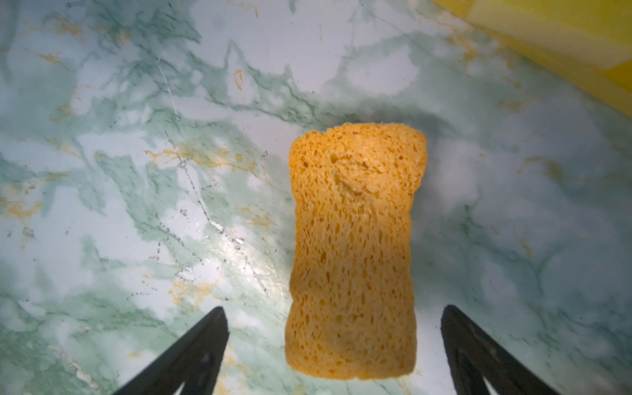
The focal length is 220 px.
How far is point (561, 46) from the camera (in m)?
0.102
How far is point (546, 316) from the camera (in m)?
0.124
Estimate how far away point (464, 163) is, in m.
0.127
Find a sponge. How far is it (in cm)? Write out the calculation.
Location: (356, 166)
Endpoints: (294, 250), (410, 252)
Apparent size = sqrt((410 - 294)^2 + (252 - 250)^2) = 116 px
Real size: about 5.3 cm
Distance = focal length * real size / apparent size = 220 * 5.3 / 116 = 10.1 cm
